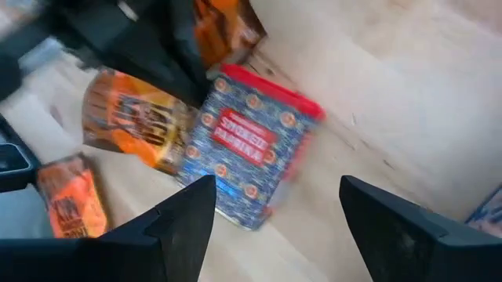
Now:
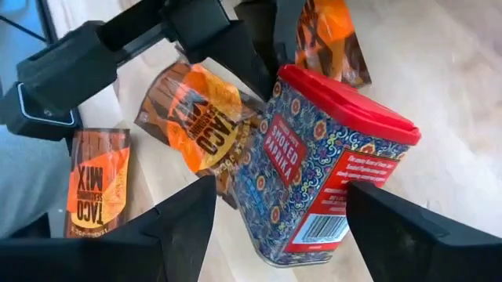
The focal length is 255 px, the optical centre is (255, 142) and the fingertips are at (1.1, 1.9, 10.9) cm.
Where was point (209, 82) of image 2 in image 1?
[135, 83]
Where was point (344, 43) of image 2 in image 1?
[236, 3]
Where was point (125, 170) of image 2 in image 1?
[94, 189]
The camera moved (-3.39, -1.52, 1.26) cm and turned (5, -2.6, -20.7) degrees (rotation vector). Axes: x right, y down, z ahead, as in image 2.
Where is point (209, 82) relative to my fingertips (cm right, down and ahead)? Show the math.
Match in image 1: (135, 83)
Lens distortion: small
With the camera's turn undone = (135, 83) rotated by (-5, 2.6, 20.7) degrees = (174, 72)
Disparity in x = 174 - 209 = -35 px
Pixels from centre = 174 - 255 = -81 px
Depth = (focal length * move right - pixels from centre * move ahead) / disparity = (255 * (-3.39) - (-81) * 1.26) / (-35) = (-864.45 - (-102.06)) / (-35) = -762.39 / (-35) = 21.8 cm
Right of the camera = (x - centre x) * depth / focal length = (209 - 255) * 21.8 / 255 = -3.9 cm
Down from the camera = (y - centre y) * depth / focal length = (82 - 142) * 21.8 / 255 = -5.1 cm
From the fingertips = (right, down, depth) - fingertips = (-3.9, -5.1, 21.8) - (1.1, 1.9, 10.9) = (-5.0, -7.0, 10.9) cm
Between the fingers? no
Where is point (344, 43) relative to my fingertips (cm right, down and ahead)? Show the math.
Match in image 1: (236, 3)
Lens distortion: small
With the camera's turn undone = (236, 3) rotated by (-5, 2.6, 20.7) degrees = (292, 34)
Disparity in x = 292 - 344 = -52 px
Pixels from centre = 292 - 255 = 37 px
Depth = (focal length * move right - pixels from centre * move ahead) / disparity = (255 * (-3.39) - 37 * 1.26) / (-52) = (-864.45 - 46.62) / (-52) = -911.07 / (-52) = 17.5 cm
Right of the camera = (x - centre x) * depth / focal length = (344 - 255) * 17.5 / 255 = 6.1 cm
Down from the camera = (y - centre y) * depth / focal length = (43 - 142) * 17.5 / 255 = -6.8 cm
From the fingertips = (right, down, depth) - fingertips = (6.1, -6.8, 17.5) - (1.1, 1.9, 10.9) = (5.0, -8.7, 6.6) cm
Between the fingers? no
